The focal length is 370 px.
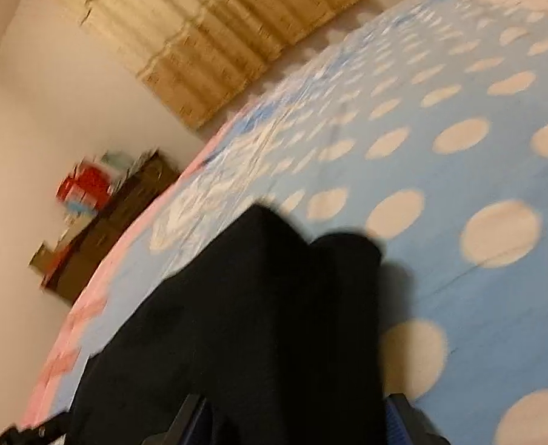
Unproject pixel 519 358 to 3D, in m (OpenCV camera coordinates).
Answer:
(0.066, 0.033, 0.079)

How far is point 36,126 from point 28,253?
1.21 m

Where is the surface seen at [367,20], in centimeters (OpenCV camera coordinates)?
(51.9, -124.1, 196.1)

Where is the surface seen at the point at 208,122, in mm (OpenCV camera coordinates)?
(-477, -749, 2652)

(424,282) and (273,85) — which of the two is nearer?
(424,282)

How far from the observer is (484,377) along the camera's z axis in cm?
8.3

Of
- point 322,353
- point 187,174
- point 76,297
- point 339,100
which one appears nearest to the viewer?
point 322,353

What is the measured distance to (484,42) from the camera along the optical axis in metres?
0.27

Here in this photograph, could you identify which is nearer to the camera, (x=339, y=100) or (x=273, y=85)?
(x=339, y=100)

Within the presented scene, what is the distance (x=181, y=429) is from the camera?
0.09 meters

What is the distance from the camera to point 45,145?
2.70 m

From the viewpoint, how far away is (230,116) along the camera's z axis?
2.60 metres

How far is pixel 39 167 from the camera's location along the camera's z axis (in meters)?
2.59

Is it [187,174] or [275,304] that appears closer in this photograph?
[275,304]

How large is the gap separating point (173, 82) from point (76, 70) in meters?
0.94

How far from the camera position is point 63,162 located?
276.4 centimetres

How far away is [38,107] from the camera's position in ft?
9.17

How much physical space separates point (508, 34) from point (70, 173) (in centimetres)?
296.9

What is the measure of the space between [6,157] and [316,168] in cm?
308.2

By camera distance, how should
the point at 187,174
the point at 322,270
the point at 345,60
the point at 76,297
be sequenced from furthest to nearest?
the point at 76,297 → the point at 187,174 → the point at 345,60 → the point at 322,270

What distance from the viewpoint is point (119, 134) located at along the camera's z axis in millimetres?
2842

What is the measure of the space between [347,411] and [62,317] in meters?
2.63

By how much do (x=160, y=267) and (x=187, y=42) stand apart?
7.301ft
